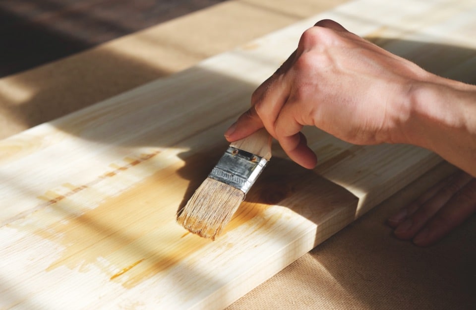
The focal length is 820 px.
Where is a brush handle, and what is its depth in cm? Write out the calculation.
Location: (256, 144)
Endpoints: (230, 144), (270, 144)
Apparent size = 270 - 230 = 40 px
True size ≈ 3.4 cm
Depth = focal length × true size / apparent size = 820 × 3.4 / 40 = 69.7 cm
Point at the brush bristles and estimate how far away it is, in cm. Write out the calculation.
Location: (210, 208)
Endpoints: (187, 229), (234, 187)
Apparent size = √((234 - 187)² + (229 - 187)²) = 63 px
True size ≈ 5.1 cm
Depth = focal length × true size / apparent size = 820 × 5.1 / 63 = 66.4 cm
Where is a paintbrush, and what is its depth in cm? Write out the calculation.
Location: (226, 186)
Endpoints: (191, 231), (267, 132)
Apparent size = √((267 - 191)² + (231 - 132)²) = 125 px
True size ≈ 10.2 cm
Depth = focal length × true size / apparent size = 820 × 10.2 / 125 = 66.9 cm
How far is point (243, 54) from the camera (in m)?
0.912
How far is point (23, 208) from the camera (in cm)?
68.5
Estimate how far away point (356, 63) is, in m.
0.637
